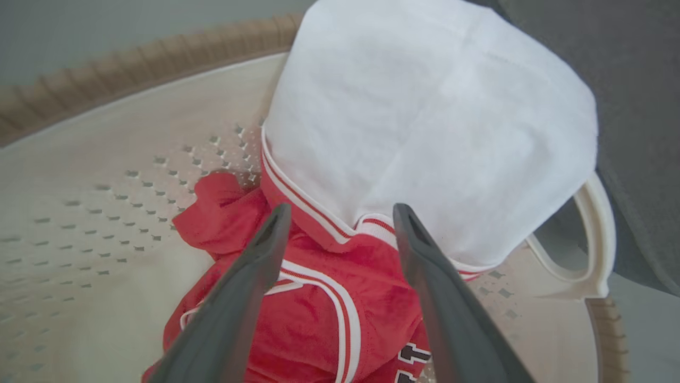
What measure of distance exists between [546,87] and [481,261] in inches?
3.15

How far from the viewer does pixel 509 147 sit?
110mm

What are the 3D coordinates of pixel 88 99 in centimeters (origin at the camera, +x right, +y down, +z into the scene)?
(-8.2, -3.4, 7.8)

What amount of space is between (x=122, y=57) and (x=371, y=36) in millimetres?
91

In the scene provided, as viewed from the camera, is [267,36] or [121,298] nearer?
[267,36]

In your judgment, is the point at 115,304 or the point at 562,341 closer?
the point at 562,341

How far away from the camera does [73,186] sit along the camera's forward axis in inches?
3.93

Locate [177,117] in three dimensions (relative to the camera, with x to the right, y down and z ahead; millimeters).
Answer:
(-69, -36, 105)

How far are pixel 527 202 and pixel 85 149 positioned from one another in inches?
6.95

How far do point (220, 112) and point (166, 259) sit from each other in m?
0.144

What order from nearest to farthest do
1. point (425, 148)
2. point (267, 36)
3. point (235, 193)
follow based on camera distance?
point (267, 36), point (425, 148), point (235, 193)

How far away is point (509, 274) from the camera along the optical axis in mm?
151

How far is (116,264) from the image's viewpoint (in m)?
0.173

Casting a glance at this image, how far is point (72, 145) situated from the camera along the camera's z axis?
8.5cm

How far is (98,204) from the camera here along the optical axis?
119 mm

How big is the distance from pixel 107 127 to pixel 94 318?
17.1cm

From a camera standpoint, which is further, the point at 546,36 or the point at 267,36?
the point at 546,36

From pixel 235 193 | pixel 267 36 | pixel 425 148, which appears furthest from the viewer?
pixel 235 193

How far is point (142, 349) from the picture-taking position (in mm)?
187

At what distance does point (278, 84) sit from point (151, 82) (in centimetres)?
5.0

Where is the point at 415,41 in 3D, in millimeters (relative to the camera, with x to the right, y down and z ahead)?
(31, -69, 108)

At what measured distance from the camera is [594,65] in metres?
0.169

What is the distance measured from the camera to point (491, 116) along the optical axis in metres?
0.111
